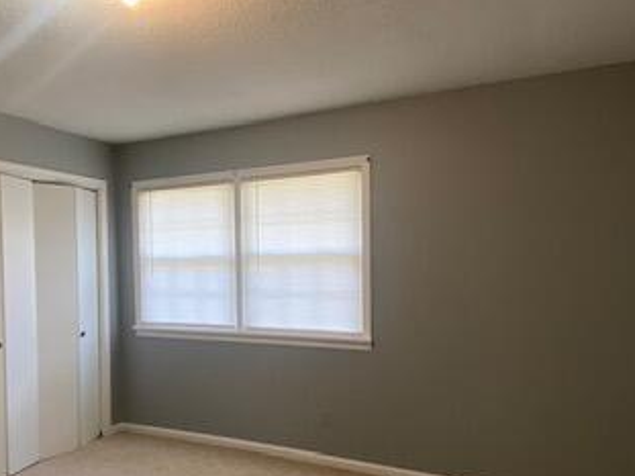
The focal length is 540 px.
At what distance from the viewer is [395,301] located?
3.72 m

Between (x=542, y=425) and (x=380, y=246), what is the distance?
1478 millimetres

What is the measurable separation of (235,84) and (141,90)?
0.60 metres

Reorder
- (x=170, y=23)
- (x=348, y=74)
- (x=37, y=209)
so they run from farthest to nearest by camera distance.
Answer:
(x=37, y=209)
(x=348, y=74)
(x=170, y=23)

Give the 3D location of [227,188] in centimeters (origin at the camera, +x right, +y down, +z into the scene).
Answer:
(-75, -37, 430)

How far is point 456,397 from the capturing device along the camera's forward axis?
139 inches

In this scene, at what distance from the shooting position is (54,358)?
3949 millimetres

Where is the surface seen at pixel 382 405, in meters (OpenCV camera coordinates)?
(0.42, 1.17, 3.71)

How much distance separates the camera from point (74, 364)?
4.12m

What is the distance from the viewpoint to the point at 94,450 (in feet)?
13.2

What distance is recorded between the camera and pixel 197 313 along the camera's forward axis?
172 inches

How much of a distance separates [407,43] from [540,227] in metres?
1.36

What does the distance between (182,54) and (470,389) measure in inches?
104

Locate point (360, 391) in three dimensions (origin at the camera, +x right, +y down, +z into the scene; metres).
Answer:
(0.27, 1.10, 3.78)

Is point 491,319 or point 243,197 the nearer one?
point 491,319

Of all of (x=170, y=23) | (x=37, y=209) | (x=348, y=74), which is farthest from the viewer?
(x=37, y=209)

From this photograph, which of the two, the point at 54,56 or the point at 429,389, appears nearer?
the point at 54,56

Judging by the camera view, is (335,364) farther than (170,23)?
Yes

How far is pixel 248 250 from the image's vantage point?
4.21 m

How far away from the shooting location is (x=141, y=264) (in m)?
4.58

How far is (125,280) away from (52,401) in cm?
121

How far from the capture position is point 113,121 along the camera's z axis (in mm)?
3984

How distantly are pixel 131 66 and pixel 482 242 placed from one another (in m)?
2.34
